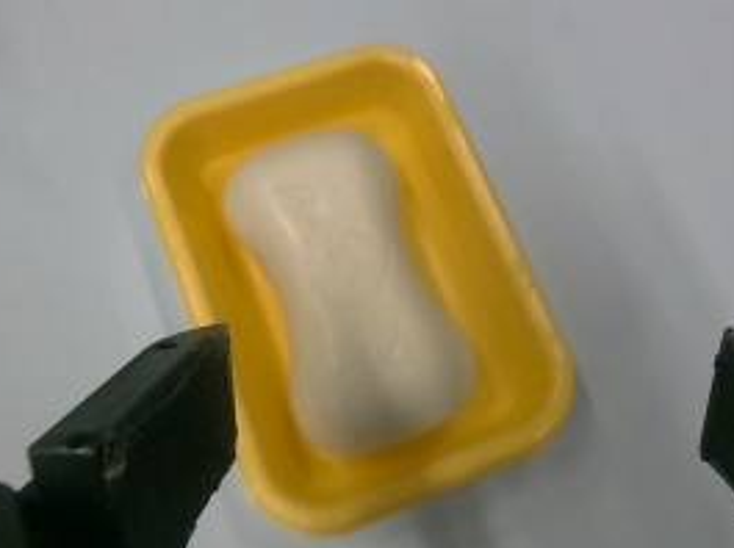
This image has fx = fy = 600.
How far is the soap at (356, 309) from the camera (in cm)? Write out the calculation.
Real span ~ 8.8 cm
Edges: (297, 135), (401, 439)
Span in pixels = sqrt((401 - 297)**2 + (439 - 135)**2) = 321 px
Depth = focal length * real span / span in pixels = 600 * 8.8 / 321 = 16.4 cm
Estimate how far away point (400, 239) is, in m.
0.166
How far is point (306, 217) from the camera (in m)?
0.160
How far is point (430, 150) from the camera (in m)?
0.186
